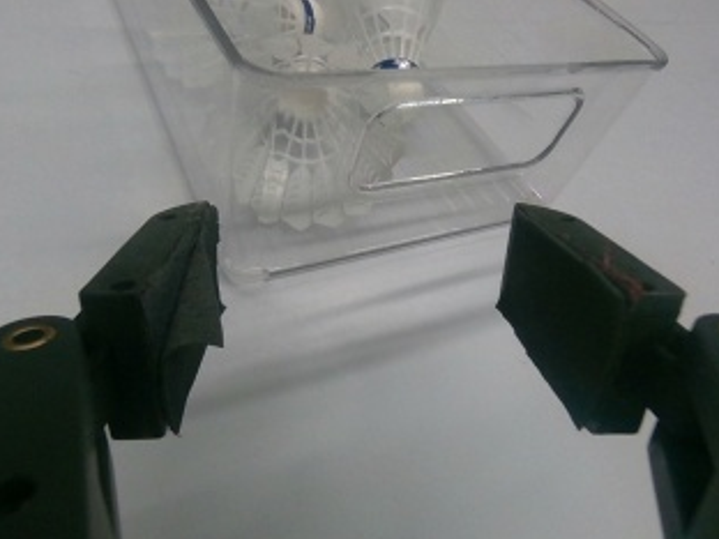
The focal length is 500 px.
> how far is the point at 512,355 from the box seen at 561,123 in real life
8.5 centimeters
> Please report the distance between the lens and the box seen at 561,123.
18.3 centimeters
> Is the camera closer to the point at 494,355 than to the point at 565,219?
no
